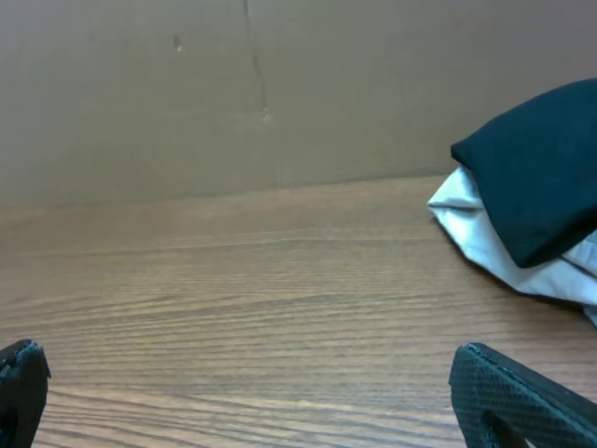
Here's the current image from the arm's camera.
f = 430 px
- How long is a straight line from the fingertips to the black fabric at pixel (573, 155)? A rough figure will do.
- approximately 31 cm
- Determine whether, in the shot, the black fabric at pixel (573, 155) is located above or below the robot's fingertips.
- above
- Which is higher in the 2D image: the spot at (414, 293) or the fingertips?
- the spot at (414, 293)
